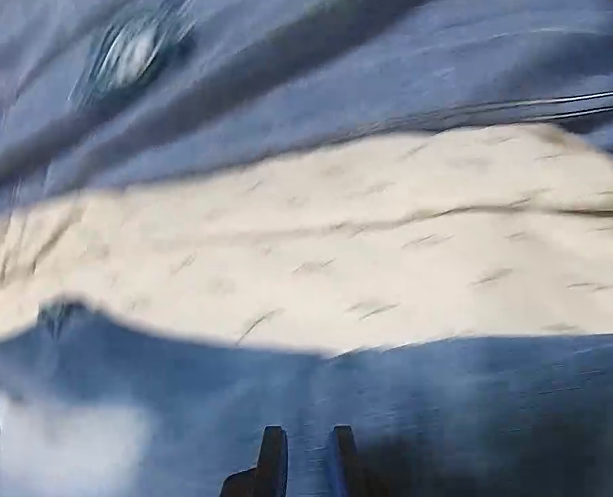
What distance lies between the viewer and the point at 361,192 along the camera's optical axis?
311 mm

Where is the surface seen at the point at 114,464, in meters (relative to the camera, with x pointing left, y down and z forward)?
(0.104, 0.111, 0.182)

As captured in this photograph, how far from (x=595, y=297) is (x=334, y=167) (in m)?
0.224

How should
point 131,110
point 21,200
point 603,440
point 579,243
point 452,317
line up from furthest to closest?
point 21,200 → point 131,110 → point 579,243 → point 452,317 → point 603,440

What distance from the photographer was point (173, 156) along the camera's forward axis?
41.3cm

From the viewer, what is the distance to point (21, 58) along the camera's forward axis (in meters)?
0.419

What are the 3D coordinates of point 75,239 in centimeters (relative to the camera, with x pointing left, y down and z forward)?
(25.1, -2.0, 40.5)

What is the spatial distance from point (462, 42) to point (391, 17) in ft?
0.227

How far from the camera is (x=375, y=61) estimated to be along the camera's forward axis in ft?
1.170

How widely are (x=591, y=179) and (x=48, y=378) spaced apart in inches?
15.90

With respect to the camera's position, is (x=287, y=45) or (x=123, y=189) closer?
(x=287, y=45)

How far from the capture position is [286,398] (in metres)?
0.181

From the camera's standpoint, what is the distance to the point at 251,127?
39.1 centimetres

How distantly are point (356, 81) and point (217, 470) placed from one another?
1.098 ft

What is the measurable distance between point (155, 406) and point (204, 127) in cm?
29.4

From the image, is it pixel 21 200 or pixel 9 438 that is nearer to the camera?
pixel 9 438

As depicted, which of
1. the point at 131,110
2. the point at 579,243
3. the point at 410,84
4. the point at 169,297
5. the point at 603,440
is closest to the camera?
the point at 603,440

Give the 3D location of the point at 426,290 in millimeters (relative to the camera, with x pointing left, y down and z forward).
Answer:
(-66, 22, 222)

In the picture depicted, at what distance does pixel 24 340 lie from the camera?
26.1 cm

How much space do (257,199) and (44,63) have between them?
367 mm

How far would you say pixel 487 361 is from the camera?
0.519 feet

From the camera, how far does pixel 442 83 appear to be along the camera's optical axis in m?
0.337

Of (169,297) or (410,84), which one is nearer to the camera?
(169,297)
